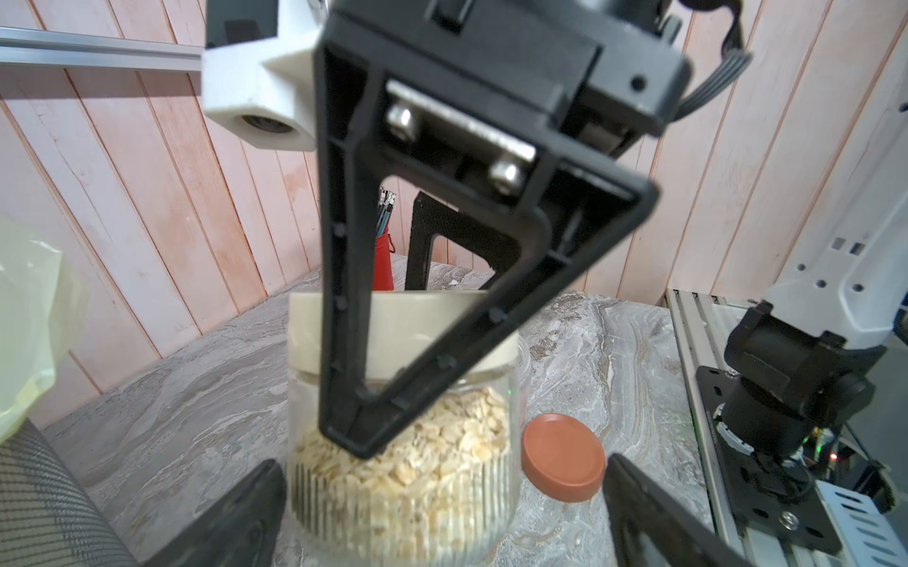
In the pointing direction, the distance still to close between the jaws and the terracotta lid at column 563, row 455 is 15.0 cm.
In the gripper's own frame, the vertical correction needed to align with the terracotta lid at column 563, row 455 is 19.3 cm down.
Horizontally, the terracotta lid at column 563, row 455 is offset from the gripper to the right.
